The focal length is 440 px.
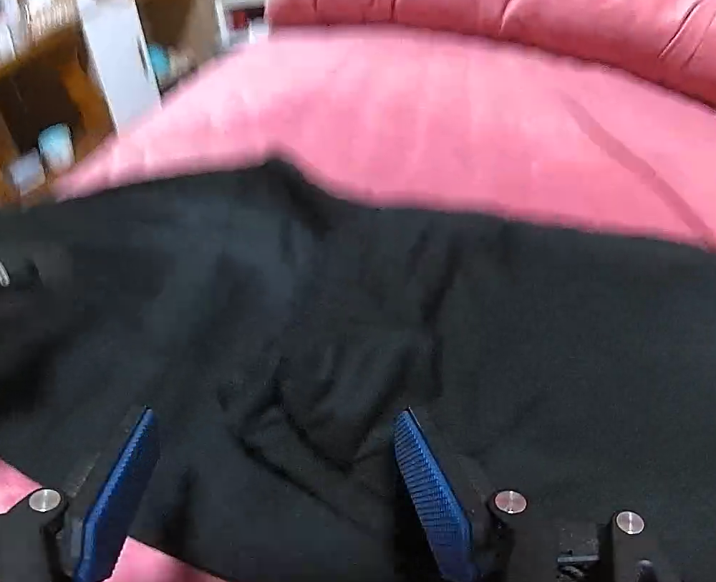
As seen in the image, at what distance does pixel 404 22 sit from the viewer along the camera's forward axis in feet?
2.048

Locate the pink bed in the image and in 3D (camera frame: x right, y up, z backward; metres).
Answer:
(459,117), at (0.100, 0.160, -0.385)

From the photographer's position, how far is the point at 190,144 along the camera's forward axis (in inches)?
15.25

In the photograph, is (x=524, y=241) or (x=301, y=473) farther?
(x=524, y=241)

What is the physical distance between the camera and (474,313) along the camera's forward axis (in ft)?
0.694

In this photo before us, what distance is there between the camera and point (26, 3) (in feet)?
2.692

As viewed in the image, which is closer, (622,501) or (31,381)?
(622,501)

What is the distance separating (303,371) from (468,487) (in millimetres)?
109

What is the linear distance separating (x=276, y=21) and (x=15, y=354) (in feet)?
2.418

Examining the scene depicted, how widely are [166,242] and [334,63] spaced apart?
0.391 meters

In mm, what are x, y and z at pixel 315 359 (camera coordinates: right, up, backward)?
(-18, -29, -186)

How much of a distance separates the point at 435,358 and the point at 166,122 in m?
0.419

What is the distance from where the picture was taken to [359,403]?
170mm

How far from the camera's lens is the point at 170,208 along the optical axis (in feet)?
0.899

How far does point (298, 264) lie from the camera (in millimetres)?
236

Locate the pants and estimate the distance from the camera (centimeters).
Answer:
[530,354], 19.5 centimeters

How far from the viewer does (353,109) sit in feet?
1.329

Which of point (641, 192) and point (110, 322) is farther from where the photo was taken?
point (641, 192)

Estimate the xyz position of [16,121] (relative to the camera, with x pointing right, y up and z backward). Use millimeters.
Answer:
(-1187, 626, -1134)
